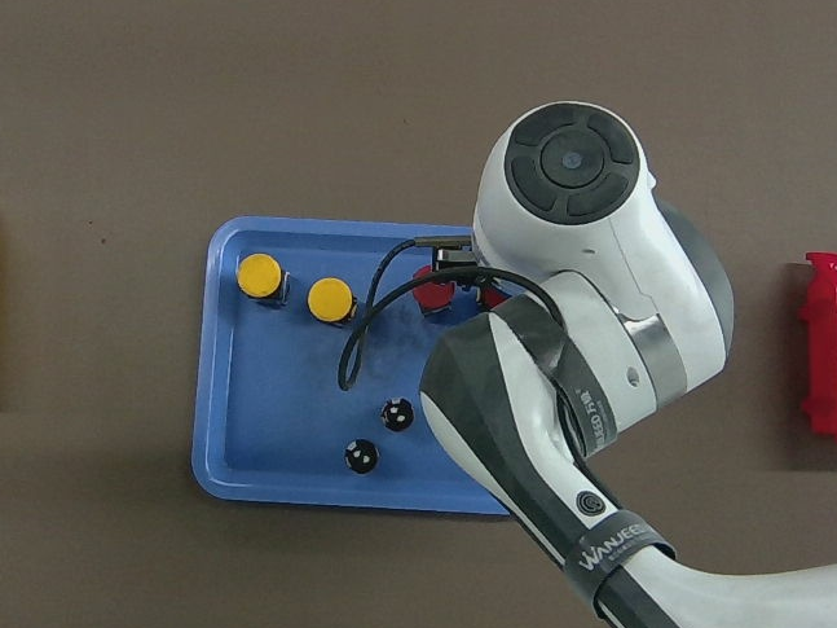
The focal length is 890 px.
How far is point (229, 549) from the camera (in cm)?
83.5
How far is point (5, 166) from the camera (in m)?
0.874
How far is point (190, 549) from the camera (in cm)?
83.6
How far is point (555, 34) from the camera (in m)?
0.888
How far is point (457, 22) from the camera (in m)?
0.888
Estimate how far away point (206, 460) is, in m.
0.821
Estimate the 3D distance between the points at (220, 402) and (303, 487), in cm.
11.2
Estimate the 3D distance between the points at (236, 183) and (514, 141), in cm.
46.9
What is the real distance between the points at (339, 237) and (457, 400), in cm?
40.2
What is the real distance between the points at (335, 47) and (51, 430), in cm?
46.5
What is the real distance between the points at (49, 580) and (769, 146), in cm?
80.9
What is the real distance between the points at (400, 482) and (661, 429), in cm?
25.4
